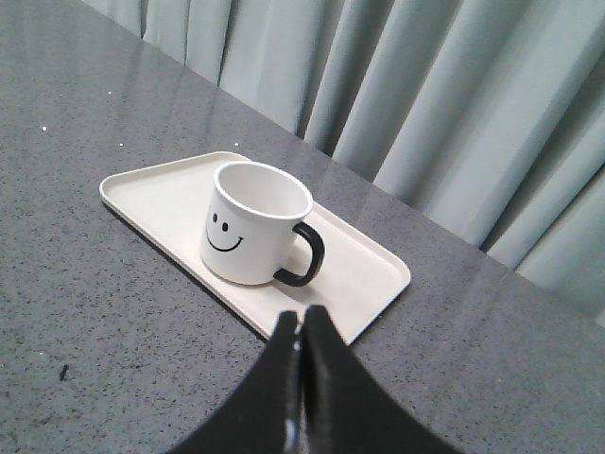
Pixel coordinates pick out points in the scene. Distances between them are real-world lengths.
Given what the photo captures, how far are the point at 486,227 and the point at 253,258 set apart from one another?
0.39 m

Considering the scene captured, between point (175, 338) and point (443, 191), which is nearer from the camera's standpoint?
point (175, 338)

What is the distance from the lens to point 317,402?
79 mm

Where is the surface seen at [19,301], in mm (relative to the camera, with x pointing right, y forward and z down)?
(-208, 350, 63)

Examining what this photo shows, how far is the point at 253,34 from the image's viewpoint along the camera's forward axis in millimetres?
794

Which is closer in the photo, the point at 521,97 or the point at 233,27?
the point at 521,97

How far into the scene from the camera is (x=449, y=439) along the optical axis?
0.37 meters

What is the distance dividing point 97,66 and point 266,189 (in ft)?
1.56

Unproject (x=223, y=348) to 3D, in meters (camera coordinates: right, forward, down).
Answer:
(-0.061, 0.373, 0.106)

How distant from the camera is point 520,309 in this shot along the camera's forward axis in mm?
559

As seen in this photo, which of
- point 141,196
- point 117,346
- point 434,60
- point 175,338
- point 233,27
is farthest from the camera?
point 233,27

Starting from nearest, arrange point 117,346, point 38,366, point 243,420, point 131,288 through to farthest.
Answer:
1. point 243,420
2. point 38,366
3. point 117,346
4. point 131,288

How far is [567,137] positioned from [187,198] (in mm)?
468

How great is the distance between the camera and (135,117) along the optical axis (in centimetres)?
65.9

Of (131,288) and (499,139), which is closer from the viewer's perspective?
(131,288)

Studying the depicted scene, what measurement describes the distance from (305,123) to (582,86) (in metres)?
0.41

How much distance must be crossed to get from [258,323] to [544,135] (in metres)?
0.43

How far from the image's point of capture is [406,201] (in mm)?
731

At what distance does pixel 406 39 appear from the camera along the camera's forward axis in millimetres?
664

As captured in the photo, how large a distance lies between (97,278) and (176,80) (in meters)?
0.52

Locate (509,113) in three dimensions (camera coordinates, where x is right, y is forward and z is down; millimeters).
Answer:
(268, 596, -130)

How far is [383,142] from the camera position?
2.438 feet

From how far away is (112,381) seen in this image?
0.32m
